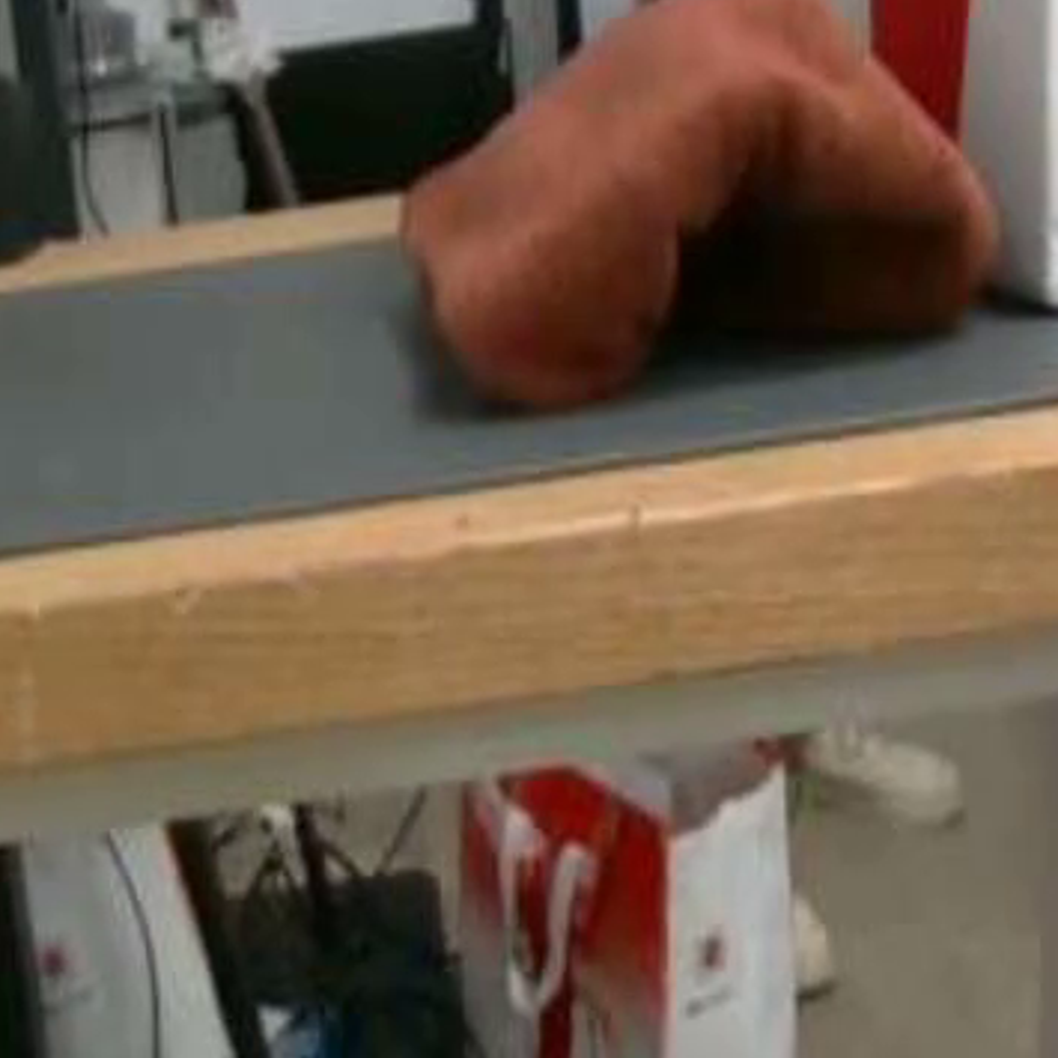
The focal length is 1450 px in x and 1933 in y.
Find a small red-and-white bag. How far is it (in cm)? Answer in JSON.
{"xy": [621, 967], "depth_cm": 131.8}
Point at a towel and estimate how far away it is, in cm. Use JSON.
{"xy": [698, 219], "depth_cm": 32.9}
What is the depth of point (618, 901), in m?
1.31
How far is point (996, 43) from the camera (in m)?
0.34
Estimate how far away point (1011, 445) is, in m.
0.25
